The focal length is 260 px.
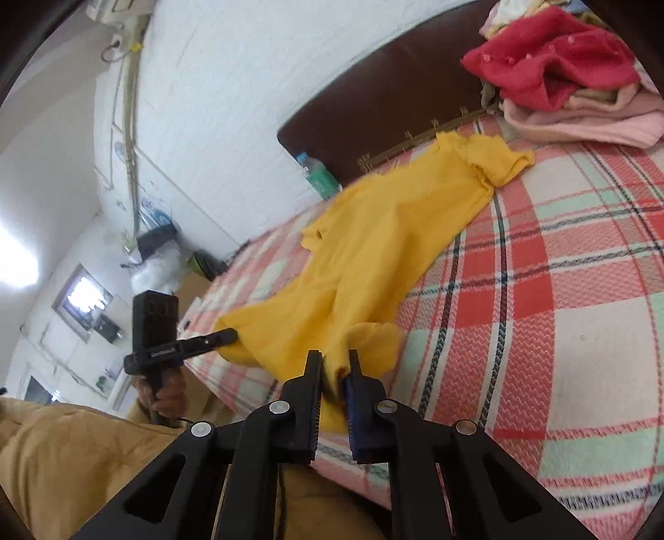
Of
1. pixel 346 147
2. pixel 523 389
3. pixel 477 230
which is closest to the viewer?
pixel 523 389

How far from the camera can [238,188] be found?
0.883 meters

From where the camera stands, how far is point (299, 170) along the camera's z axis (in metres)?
0.725

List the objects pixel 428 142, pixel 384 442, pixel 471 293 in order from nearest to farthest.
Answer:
pixel 384 442, pixel 471 293, pixel 428 142

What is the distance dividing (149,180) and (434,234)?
145.4cm

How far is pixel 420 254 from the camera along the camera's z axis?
25.2 centimetres

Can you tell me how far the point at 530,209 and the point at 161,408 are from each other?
0.478 metres

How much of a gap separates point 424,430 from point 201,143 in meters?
1.027

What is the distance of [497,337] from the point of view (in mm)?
151

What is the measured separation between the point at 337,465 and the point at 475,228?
0.259 m

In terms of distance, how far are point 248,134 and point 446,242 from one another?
71.8cm

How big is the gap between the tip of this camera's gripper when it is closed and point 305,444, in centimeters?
6.4

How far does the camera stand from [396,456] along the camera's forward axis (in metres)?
0.060

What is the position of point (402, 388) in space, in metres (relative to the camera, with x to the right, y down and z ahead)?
(0.052, 0.074, 0.182)

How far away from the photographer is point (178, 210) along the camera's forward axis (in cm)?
116.1

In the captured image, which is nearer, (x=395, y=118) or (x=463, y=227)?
(x=463, y=227)

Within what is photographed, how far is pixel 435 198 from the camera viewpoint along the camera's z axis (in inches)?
10.33

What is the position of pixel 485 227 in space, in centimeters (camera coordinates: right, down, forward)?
(15.5, -6.5, 22.4)

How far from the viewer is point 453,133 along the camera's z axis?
1.111 ft

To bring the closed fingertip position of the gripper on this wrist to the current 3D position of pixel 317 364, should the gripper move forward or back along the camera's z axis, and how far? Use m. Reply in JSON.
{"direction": "back", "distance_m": 0.020}

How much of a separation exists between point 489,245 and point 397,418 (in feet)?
0.662

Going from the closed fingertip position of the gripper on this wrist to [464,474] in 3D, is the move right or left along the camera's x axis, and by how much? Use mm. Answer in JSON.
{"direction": "right", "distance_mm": 34}

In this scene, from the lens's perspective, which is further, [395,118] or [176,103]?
[176,103]

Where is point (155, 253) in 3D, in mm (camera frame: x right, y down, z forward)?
(-1044, -219, 1231)

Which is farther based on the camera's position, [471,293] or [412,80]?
[412,80]

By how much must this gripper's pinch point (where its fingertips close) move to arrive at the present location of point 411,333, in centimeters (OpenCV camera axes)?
(6.5, 0.0, 8.2)

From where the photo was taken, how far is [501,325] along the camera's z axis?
0.153 meters
